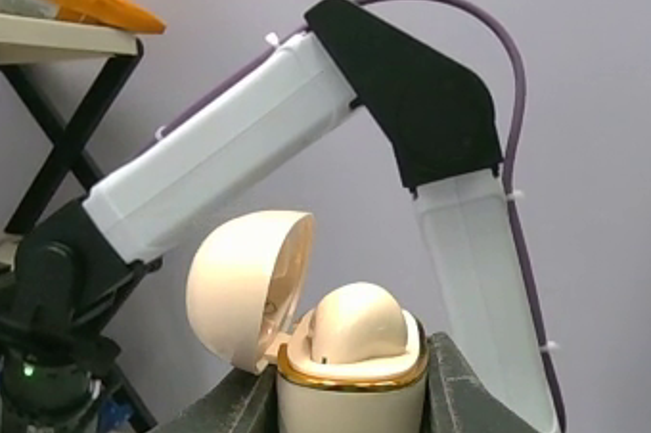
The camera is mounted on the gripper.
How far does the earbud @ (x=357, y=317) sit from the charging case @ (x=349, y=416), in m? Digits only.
0.021
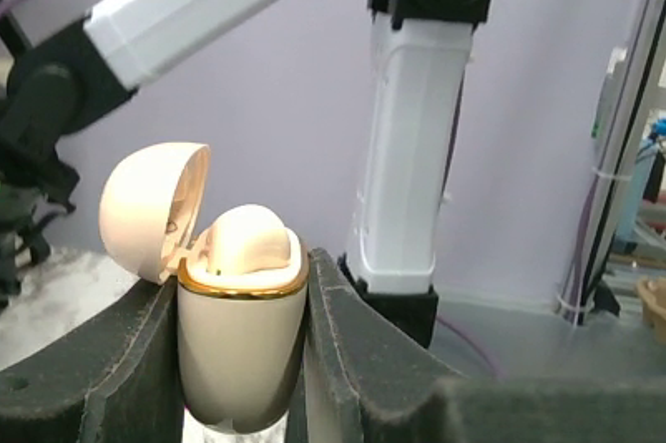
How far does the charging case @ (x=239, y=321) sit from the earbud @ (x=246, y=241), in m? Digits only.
0.018
